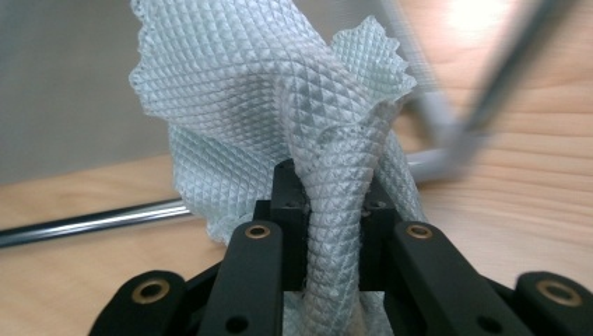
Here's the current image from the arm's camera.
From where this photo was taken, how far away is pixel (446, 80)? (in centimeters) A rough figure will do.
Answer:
14 cm
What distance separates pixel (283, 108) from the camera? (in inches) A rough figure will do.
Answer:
3 in
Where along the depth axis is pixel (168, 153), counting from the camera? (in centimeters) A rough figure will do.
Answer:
14 cm
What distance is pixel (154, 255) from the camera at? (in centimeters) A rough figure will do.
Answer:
12 cm
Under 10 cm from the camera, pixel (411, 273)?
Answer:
yes
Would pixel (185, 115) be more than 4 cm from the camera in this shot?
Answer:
yes
